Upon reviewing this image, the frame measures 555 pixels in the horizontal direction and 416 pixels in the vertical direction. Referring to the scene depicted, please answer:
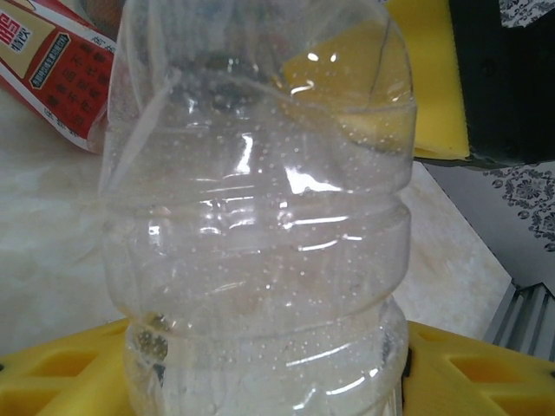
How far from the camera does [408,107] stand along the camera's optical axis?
0.356 ft

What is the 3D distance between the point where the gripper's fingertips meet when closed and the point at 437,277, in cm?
35.0

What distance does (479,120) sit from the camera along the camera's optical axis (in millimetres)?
110

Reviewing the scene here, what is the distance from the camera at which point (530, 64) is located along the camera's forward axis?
10.5 cm

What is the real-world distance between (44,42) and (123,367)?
0.667ft

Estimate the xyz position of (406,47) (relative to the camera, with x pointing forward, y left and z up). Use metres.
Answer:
(0.107, -0.043, 0.052)

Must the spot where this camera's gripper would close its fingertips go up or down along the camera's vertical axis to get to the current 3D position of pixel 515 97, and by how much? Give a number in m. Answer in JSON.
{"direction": "up", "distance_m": 0.071}

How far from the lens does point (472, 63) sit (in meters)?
0.108

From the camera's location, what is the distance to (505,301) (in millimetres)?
452

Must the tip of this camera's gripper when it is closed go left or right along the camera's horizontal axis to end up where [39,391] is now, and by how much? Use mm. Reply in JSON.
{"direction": "left", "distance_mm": 40}

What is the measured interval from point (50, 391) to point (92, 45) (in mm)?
198

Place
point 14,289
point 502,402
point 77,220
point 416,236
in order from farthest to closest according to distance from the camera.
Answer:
point 416,236
point 77,220
point 14,289
point 502,402

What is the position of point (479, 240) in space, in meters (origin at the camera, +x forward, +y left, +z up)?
(0.489, -0.300, -0.043)

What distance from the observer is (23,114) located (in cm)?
23.1

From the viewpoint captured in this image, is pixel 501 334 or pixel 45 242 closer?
pixel 45 242

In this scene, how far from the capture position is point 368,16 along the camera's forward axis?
0.106 meters

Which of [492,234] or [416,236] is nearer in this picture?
[416,236]

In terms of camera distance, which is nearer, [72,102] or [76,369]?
[76,369]

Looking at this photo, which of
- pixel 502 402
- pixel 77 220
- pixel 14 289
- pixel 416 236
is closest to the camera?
pixel 502 402

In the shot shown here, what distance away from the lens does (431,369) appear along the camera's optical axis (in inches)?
2.70

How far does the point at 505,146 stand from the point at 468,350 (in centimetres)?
7.3

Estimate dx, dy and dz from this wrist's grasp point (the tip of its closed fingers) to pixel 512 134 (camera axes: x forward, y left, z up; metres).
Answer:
(0.017, -0.078, 0.059)

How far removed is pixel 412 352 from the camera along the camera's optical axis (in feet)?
0.249

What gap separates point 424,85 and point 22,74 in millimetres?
213

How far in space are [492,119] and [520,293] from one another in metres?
0.543

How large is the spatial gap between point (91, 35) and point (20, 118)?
0.082m

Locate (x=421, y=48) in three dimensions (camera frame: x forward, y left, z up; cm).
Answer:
(10.7, -4.8, 5.2)
